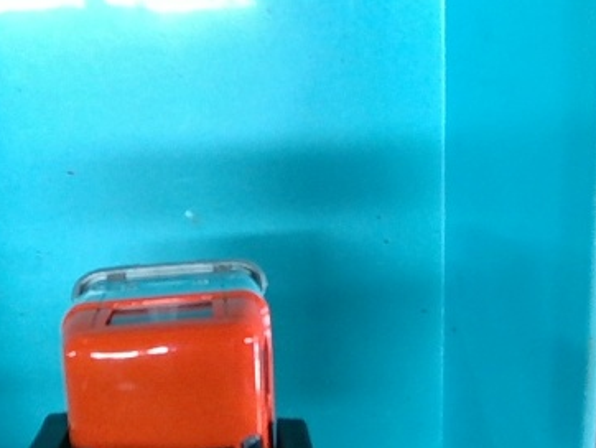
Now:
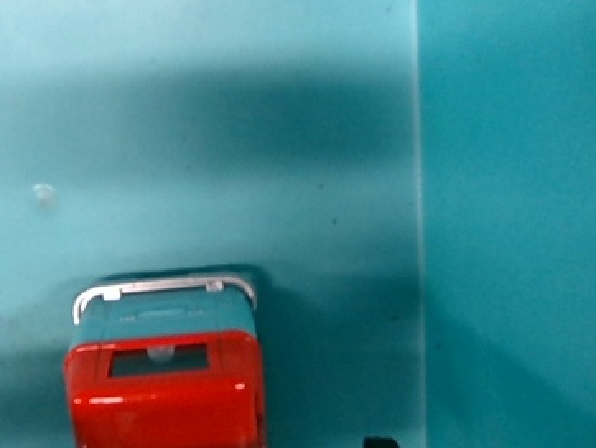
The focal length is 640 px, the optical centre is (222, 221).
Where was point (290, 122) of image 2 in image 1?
[359, 174]
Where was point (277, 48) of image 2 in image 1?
[353, 126]
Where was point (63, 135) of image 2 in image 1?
[210, 178]
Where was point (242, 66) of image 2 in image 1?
[330, 136]
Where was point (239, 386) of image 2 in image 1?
moved
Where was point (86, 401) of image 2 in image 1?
moved
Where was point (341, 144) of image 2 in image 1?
[392, 189]
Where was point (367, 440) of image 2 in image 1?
on the gripper
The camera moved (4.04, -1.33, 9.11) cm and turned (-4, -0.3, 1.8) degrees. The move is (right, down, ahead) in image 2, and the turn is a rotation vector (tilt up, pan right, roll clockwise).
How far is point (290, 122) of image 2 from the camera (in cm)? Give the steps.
Same point in image 1: (359, 174)
Lens distortion: small
With the camera's turn undone = (359, 174) rotated by (4, 0.3, -1.8) degrees = (361, 124)
Parallax in x = 361 - 290 = 71 px
Pixels from centre = 361 - 222 = 139 px
Depth = (focal length · move right - pixels from centre · move ahead) / parallax = (640 · 4.04 - 139 · 9.11) / 71 = (2585.6 - 1266.29) / 71 = 1319.31 / 71 = 18.6 cm
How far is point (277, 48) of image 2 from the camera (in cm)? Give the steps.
Same point in image 1: (353, 126)
Lens distortion: small
With the camera's turn undone = (353, 126) rotated by (4, 0.3, -1.8) degrees = (354, 75)
Parallax in x = 354 - 277 = 77 px
Pixels from centre = 354 - 222 = 132 px
Depth = (focal length · move right - pixels from centre · move ahead) / parallax = (640 · 4.04 - 132 · 9.11) / 77 = (2585.6 - 1202.52) / 77 = 1383.08 / 77 = 18.0 cm
